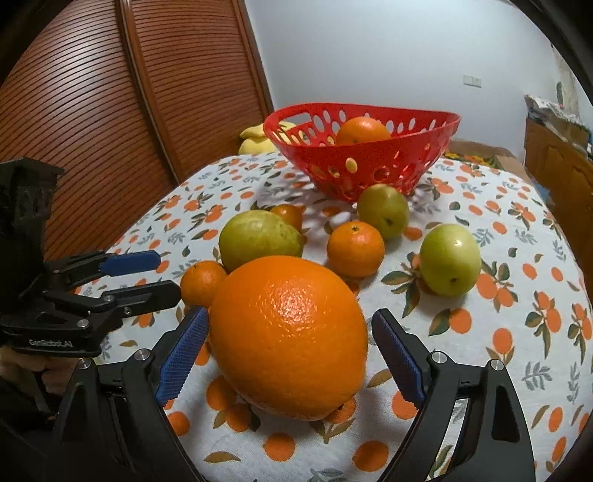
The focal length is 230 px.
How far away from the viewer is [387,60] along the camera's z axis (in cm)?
130.0

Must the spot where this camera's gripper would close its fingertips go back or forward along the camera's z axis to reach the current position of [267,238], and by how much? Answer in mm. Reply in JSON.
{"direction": "forward", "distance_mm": 38}

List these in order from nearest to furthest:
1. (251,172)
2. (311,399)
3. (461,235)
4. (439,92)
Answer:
(311,399) < (461,235) < (251,172) < (439,92)

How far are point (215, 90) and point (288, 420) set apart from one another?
1.156 metres

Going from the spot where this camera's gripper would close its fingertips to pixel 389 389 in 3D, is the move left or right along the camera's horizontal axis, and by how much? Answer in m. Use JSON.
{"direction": "right", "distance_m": 0.059}

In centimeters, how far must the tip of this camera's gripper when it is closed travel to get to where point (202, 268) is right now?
7.9

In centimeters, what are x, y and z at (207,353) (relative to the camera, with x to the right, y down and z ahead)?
(-6.2, 8.2, 15.1)

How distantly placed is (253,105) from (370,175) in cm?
117.6

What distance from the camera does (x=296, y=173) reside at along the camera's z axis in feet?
1.160

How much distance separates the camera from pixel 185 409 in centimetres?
11.7

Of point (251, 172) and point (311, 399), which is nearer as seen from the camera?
point (311, 399)

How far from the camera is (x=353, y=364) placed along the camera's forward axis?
0.264 ft

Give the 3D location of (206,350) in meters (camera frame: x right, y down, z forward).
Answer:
(-0.064, 0.080, 0.154)

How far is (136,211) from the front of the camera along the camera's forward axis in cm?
70.0

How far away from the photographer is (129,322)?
0.186 metres

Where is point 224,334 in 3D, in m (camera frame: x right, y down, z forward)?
(-0.026, 0.036, 0.085)

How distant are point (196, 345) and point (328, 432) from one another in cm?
8.9

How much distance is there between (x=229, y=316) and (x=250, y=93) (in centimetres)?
130.6

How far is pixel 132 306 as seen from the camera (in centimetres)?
10.5

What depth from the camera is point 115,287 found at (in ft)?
0.767

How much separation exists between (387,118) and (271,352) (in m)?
0.369

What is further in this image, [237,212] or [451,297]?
[237,212]

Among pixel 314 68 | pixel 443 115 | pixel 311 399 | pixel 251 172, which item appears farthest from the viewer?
pixel 314 68

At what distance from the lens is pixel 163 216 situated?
34.9 centimetres

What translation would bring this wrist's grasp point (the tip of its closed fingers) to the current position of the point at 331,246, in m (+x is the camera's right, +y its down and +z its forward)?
(0.030, -0.036, 0.042)

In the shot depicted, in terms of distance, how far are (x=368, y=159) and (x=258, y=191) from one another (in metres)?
0.198

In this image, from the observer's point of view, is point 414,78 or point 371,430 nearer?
point 371,430
